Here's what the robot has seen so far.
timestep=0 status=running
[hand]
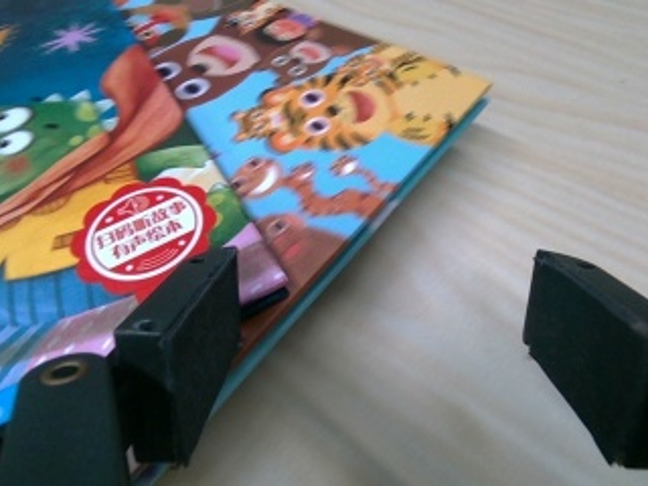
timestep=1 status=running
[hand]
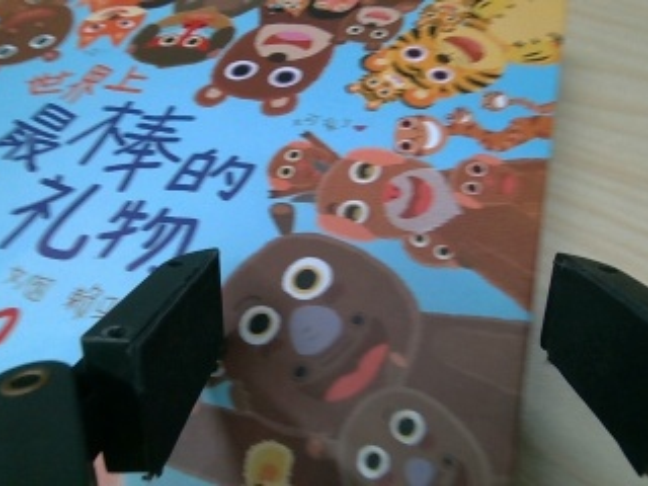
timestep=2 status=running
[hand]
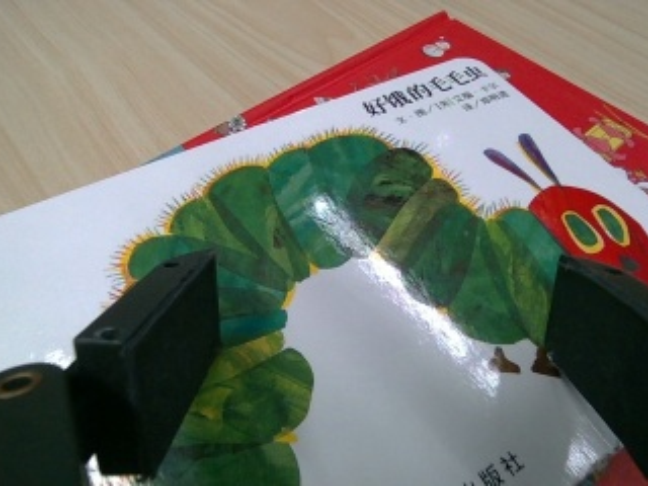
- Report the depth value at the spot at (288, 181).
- 130 mm
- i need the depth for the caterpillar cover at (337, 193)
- 128 mm
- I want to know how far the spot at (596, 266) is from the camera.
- 80 mm
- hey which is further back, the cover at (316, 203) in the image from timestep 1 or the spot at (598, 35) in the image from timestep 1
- the spot at (598, 35) in the image from timestep 1
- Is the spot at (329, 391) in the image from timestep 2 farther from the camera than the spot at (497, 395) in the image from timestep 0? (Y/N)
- N
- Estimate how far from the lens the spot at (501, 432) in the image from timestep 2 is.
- 91 mm
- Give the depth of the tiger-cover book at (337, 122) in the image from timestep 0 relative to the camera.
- 149 mm
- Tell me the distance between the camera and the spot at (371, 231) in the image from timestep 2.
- 120 mm
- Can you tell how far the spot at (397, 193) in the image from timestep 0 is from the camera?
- 136 mm
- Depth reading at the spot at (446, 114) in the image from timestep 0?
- 147 mm
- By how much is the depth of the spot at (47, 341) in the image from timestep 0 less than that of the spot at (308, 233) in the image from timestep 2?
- 27 mm
